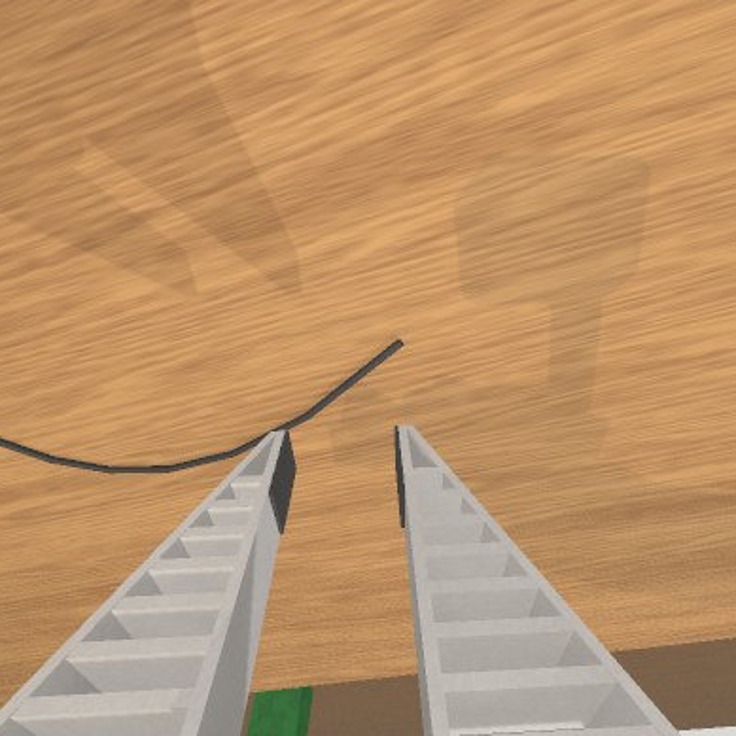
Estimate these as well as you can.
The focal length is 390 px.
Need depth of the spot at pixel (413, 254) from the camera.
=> 12.9 centimetres
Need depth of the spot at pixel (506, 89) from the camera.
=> 10.6 centimetres
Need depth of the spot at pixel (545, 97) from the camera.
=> 10.6 centimetres
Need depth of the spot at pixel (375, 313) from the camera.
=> 14.0 centimetres
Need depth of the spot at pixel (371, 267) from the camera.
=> 13.2 centimetres
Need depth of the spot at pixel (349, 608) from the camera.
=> 25.2 centimetres
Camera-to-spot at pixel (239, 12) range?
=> 10.1 centimetres
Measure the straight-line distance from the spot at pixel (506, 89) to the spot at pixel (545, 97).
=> 1.1 centimetres
